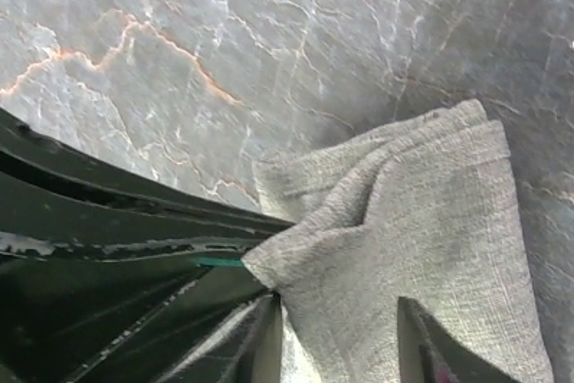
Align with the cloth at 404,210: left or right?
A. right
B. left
A.
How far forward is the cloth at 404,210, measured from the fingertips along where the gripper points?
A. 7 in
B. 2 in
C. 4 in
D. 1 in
D.
